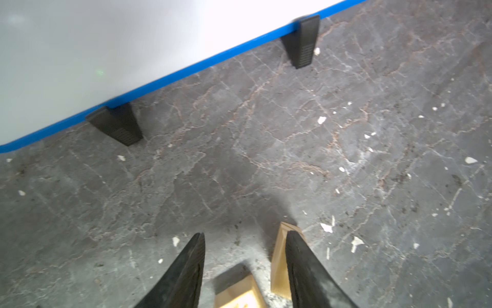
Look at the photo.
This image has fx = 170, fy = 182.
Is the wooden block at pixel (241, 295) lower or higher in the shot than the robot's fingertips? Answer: lower
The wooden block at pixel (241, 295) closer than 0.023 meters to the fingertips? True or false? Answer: false
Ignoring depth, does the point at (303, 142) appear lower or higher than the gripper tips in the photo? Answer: higher
